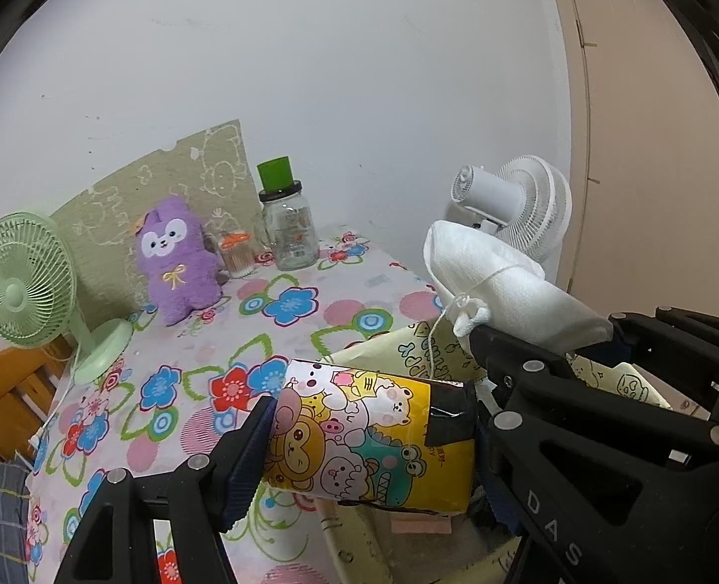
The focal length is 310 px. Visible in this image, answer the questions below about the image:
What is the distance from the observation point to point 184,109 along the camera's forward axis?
16.84 inches

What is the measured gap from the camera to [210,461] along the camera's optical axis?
0.219 feet

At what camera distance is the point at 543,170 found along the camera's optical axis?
21.79 inches

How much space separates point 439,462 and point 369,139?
0.66 metres

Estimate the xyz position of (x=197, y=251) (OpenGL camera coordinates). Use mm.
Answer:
(-274, 73, -464)

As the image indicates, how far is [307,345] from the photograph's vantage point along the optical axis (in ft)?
1.16

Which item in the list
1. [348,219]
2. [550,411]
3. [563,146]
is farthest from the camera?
[563,146]

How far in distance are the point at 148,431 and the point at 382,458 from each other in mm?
334

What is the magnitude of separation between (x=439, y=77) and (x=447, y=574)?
0.86 m

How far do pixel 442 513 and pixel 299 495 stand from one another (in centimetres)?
17.0

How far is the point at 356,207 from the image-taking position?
0.68 m

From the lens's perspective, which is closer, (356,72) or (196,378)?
(196,378)

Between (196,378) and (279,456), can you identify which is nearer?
(279,456)

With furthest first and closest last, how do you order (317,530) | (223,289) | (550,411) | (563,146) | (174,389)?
(563,146) > (223,289) > (174,389) > (317,530) > (550,411)

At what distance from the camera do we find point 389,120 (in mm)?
611

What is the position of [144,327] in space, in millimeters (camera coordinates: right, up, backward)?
(-403, -55, -469)

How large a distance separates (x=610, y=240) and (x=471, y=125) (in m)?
0.65

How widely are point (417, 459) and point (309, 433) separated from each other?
0.122 feet

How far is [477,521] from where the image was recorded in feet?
0.48

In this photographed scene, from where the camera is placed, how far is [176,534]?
4.1 cm

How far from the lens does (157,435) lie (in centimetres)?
26.5

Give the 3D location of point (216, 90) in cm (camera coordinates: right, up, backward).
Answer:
(-26.8, 38.6, -43.8)

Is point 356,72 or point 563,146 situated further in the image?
point 563,146
